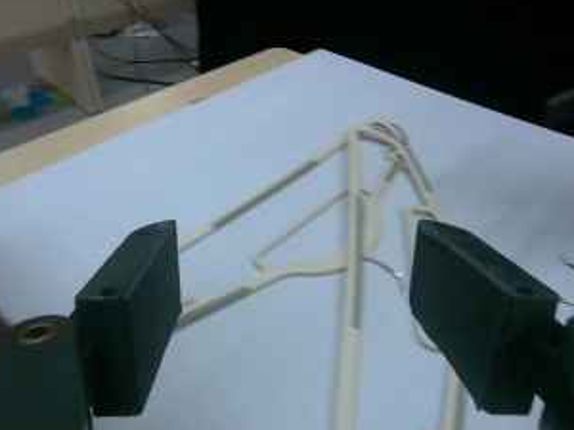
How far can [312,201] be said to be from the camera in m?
0.422

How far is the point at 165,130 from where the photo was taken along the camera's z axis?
50.2 centimetres

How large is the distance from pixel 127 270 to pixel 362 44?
4.128 feet

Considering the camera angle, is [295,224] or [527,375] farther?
[295,224]

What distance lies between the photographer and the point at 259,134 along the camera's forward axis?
50.8cm

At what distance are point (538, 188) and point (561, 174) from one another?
0.046 meters

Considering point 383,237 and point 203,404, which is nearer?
point 203,404

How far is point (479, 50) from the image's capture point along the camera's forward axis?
0.998m

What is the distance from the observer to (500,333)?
72 mm

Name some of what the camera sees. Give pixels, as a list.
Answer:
- hangers [356,228]

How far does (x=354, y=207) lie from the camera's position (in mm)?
416

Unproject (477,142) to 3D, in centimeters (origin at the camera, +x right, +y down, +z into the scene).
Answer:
(23.2, -8.9, 52.1)

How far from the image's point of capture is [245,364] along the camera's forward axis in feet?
0.947

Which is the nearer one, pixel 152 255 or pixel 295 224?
pixel 152 255

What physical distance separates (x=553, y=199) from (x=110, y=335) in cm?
48.9

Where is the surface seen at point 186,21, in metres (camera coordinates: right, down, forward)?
(-0.519, -0.996, 2.115)

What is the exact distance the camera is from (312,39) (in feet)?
4.362

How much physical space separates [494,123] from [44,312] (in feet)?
1.826
